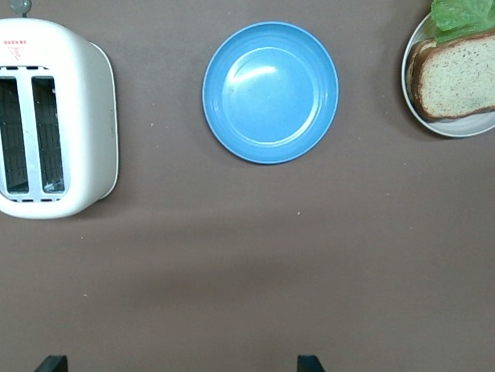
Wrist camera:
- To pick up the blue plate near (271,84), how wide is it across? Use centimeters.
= 19.9
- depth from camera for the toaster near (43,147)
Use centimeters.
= 46.1
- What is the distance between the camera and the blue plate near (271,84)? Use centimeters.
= 57.6
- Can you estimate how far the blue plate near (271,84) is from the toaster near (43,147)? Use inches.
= 13.1
